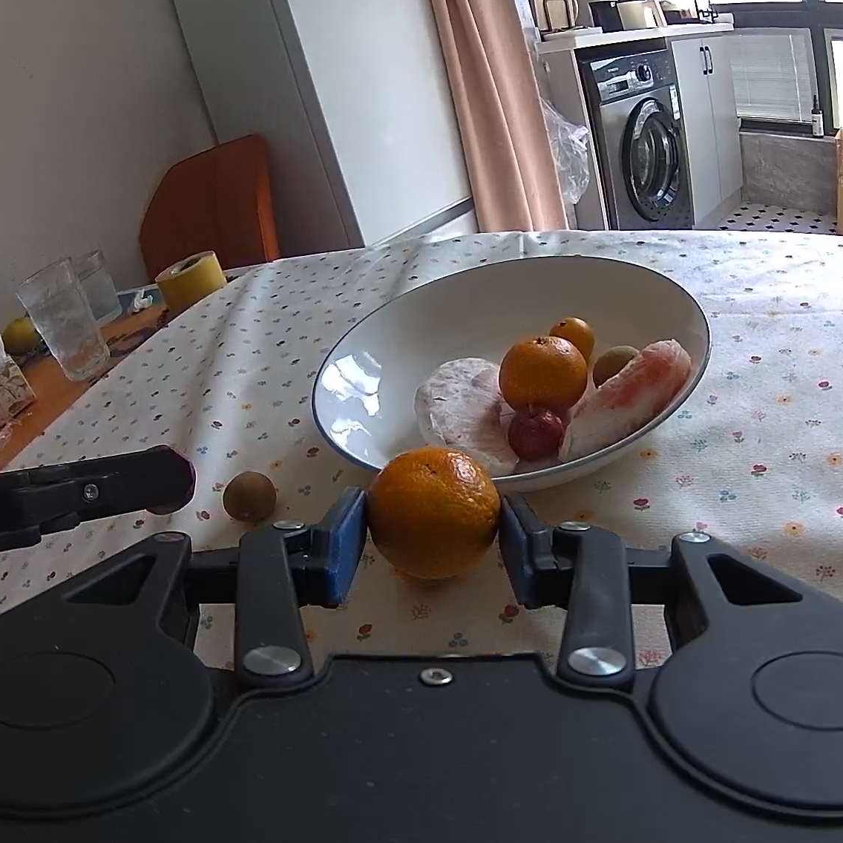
[INFO] the white bowl or the orange at (433,506) farther away: white bowl
[INFO] the orange at (433,506) span across (centimeters): 3.2
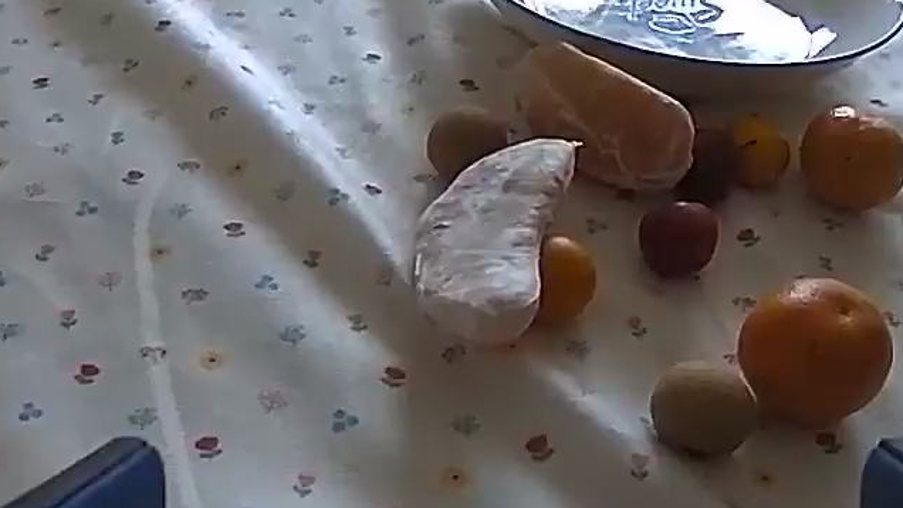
[INFO] the small brown fruit at (699,405) span across (centimeters): 3.0
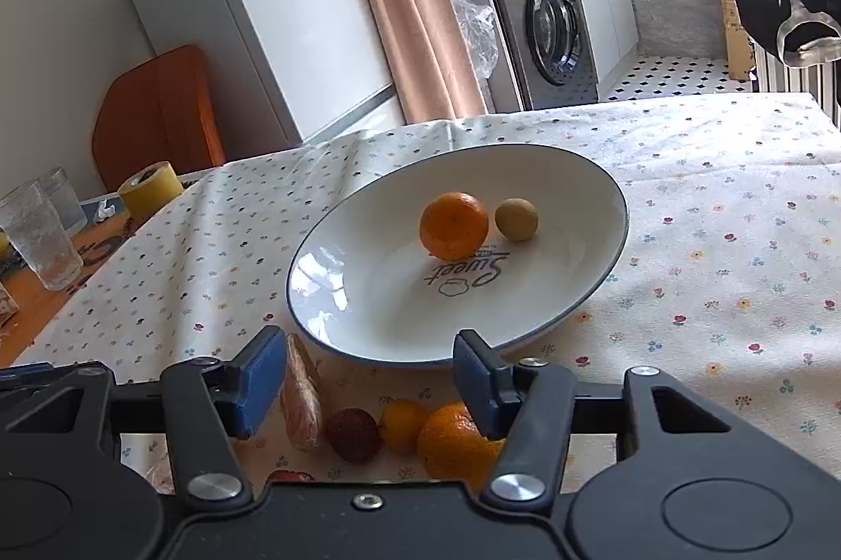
[INFO] the small yellow fruit at (515,218) span across (centimeters): 2.8
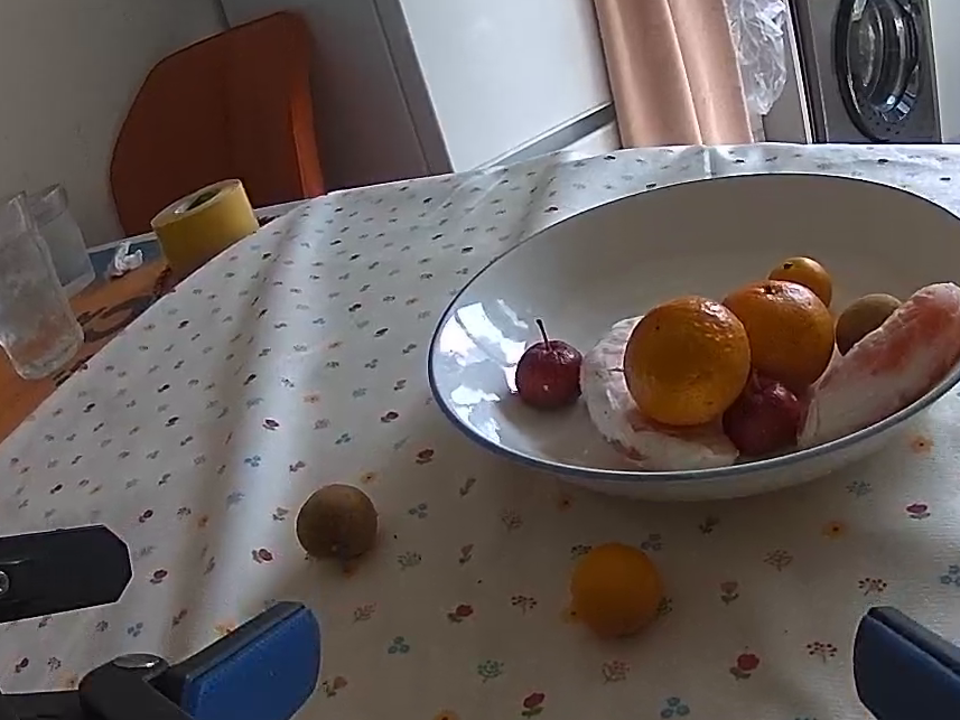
[INFO] the smaller orange at (616,588) span across (centimeters): 2.5
